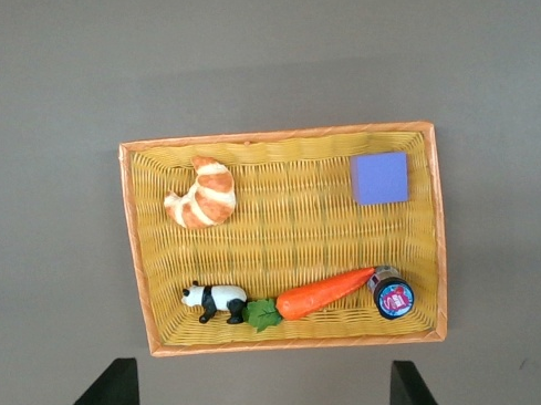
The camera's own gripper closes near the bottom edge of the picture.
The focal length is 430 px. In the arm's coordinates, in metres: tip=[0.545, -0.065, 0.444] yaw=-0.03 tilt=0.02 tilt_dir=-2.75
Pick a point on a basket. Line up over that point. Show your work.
Basket: at (299, 230)
Spot straight below the gripper: (291, 237)
Offset right in the image ~ 0.012 m
Offset up in the image ~ 0.009 m
Image right, in the arm's axes = (cos(yaw), sin(yaw)) = (cos(-0.03), sin(-0.03)) = (1.000, -0.030)
Image up, in the arm's axes = (-sin(yaw), cos(yaw)) = (0.030, 1.000)
Move = offset right * image right + offset up * image up = 0.012 * (1.000, -0.030) + 0.009 * (0.030, 1.000) = (0.012, 0.009) m
Target = tip + move = (0.545, -0.065) + (0.012, 0.009) = (0.557, -0.056) m
Length of the move = sqrt(0.012**2 + 0.009**2) = 0.015 m
Lined up already (within 0.02 m)? 0.015 < 0.02, so yes
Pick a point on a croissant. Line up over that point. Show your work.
Croissant: at (207, 205)
Spot straight below the gripper: (291, 237)
Offset right in the image ~ -0.107 m
Offset up in the image ~ 0.050 m
Image right, in the arm's axes = (cos(yaw), sin(yaw)) = (cos(-0.03), sin(-0.03)) = (1.000, -0.030)
Image up, in the arm's axes = (-sin(yaw), cos(yaw)) = (0.030, 1.000)
Move = offset right * image right + offset up * image up = -0.107 * (1.000, -0.030) + 0.050 * (0.030, 1.000) = (-0.105, 0.053) m
Target = tip + move = (0.545, -0.065) + (-0.105, 0.053) = (0.440, -0.012) m
Length of the move = sqrt((-0.105)**2 + 0.053**2) = 0.118 m
Lined up already (within 0.02 m)? 0.118 >= 0.02, so no
